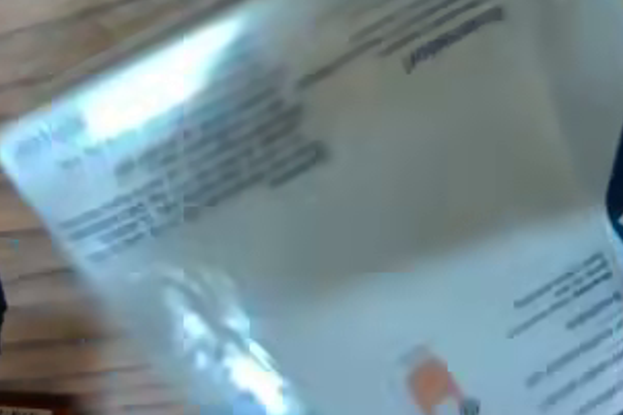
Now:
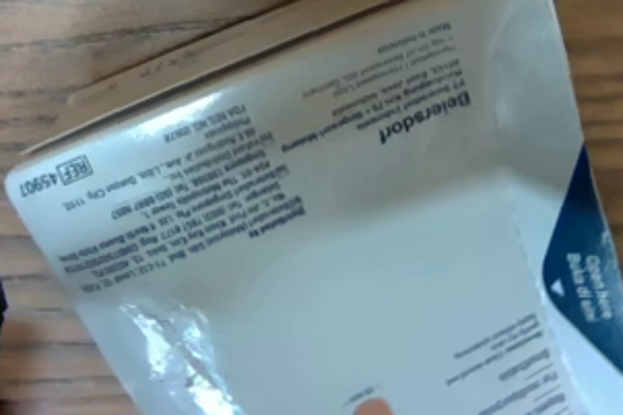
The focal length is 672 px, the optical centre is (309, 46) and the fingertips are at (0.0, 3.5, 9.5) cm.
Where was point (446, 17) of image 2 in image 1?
out of view
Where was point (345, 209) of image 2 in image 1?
[374, 150]
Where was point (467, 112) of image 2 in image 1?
[502, 28]
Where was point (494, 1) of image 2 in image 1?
out of view
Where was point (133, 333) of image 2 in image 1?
[152, 303]
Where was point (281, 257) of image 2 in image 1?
[305, 207]
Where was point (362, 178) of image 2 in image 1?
[389, 113]
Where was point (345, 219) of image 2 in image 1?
[374, 161]
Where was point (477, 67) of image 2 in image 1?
out of view
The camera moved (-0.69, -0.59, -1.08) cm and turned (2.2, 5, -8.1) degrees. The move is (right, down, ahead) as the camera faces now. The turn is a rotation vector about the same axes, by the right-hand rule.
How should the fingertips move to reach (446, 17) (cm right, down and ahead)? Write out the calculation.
Match in image 1: out of view, so can't triangulate
Depth by eye ~ 8.8 cm
Right of the camera = (x - centre x) * depth / focal length = (446 - 309) * 8.8 / 672 = 1.8 cm
Down from the camera = (y - centre y) * depth / focal length = (17 - 46) * 8.8 / 672 = -0.4 cm
From the fingertips = (right, down, depth) - fingertips = (1.8, -0.4, 8.8) - (0.0, 3.5, 9.5) = (1.8, -3.9, -0.7) cm
Would the fingertips close on that exact spot? no
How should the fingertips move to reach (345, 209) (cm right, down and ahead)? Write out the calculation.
Match in image 1: (374, 150)
Lens distortion: small
Corrected for the turn = (374, 150) rotated by (-2.2, -5, 8.1) degrees = (298, 180)
Shift in x = 298 - 345 = -47 px
Pixels from centre = 298 - 309 = -11 px
Depth = (focal length * move right - pixels from centre * move ahead) / shift = (672 * (-0.69) - (-11) * (-1.08)) / (-47) = (-463.68 - 11.88) / (-47) = -475.56 / (-47) = 10.1 cm
Right of the camera = (x - centre x) * depth / focal length = (345 - 309) * 10.1 / 672 = 0.5 cm
Down from the camera = (y - centre y) * depth / focal length = (209 - 46) * 10.1 / 672 = 2.4 cm
From the fingertips = (right, down, depth) - fingertips = (0.5, 2.4, 10.1) - (0.0, 3.5, 9.5) = (0.5, -1.1, 0.6) cm
Would the fingertips close on that exact spot? maybe
